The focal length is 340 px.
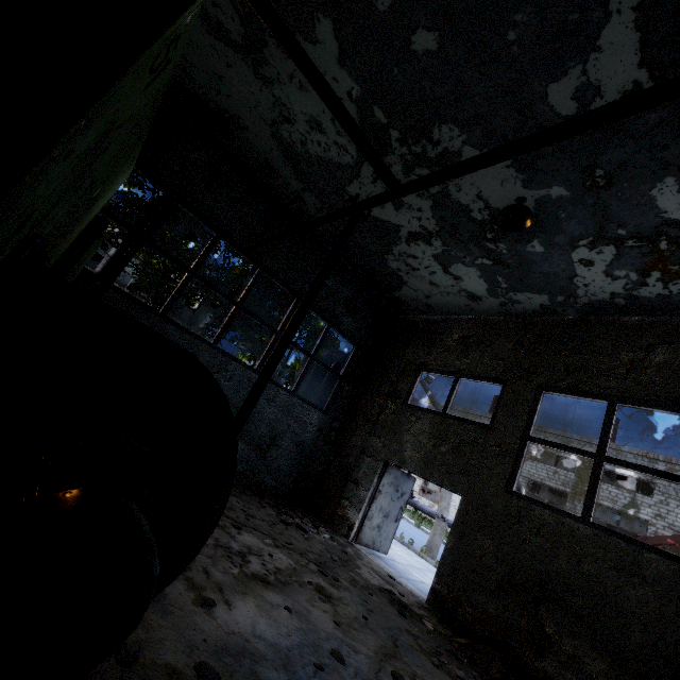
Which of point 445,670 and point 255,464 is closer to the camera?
point 445,670

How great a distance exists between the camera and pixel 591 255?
20.4 feet

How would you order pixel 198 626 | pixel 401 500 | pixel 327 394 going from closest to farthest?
1. pixel 198 626
2. pixel 401 500
3. pixel 327 394

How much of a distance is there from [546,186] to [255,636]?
7.03 meters

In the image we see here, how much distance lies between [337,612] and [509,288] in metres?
7.24

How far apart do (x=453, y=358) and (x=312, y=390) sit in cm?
506

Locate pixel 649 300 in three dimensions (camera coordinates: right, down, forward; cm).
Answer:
(592, -76, 650)

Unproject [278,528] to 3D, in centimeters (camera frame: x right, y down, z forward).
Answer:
(-122, 375, 677)

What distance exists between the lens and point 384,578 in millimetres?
7047

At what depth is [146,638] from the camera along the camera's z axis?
2.54 m

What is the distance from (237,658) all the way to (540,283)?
7.98 m

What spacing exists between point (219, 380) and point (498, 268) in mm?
7001

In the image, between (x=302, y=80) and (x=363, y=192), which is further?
(x=363, y=192)

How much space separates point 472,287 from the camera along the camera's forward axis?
28.5 ft

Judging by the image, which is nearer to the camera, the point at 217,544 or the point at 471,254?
the point at 217,544

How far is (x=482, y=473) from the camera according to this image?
740 cm

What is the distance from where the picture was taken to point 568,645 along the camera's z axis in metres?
5.23

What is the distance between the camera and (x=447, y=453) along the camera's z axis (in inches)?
322

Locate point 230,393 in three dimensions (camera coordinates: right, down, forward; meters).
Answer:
(-2.72, 1.33, 8.41)

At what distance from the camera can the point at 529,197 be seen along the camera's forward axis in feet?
18.8

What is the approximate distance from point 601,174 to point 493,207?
5.42 feet

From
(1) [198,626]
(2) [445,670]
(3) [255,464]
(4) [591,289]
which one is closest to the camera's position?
(1) [198,626]

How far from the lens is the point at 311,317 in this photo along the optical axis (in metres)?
17.2
